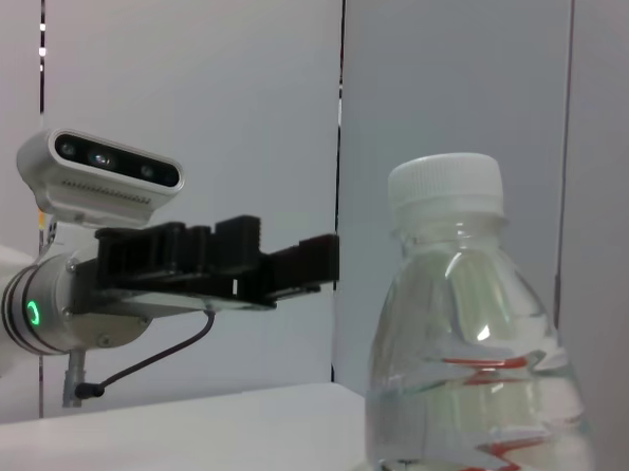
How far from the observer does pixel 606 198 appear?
56.9cm

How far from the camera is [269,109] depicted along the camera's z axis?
2.974 feet

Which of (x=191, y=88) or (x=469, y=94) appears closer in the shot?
(x=469, y=94)

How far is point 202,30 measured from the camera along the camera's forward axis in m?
0.86

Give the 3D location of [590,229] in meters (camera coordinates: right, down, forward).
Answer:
(0.250, -0.005, 0.583)

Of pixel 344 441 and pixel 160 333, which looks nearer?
pixel 344 441

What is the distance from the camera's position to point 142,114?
83.3 centimetres

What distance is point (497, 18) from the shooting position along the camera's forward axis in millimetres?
683

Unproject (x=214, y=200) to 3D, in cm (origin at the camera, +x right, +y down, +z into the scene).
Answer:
(-13.8, -4.9, 88.1)

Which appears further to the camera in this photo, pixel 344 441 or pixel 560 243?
pixel 344 441

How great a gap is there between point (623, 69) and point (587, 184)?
0.10 metres

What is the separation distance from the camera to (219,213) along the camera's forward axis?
0.89m

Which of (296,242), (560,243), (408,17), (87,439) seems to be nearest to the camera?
(560,243)

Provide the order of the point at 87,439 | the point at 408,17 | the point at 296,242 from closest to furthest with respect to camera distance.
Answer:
the point at 87,439, the point at 408,17, the point at 296,242

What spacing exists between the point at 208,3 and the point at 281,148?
0.22 meters

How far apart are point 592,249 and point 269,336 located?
0.49 meters

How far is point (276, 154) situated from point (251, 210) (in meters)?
0.09

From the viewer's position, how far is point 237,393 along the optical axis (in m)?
0.91

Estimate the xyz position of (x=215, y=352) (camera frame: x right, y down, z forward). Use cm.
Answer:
(-13.9, 16.3, 89.8)

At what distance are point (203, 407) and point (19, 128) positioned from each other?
410 mm

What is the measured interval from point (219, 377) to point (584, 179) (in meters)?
0.55

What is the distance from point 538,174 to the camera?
0.64 m

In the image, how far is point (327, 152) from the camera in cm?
95.0
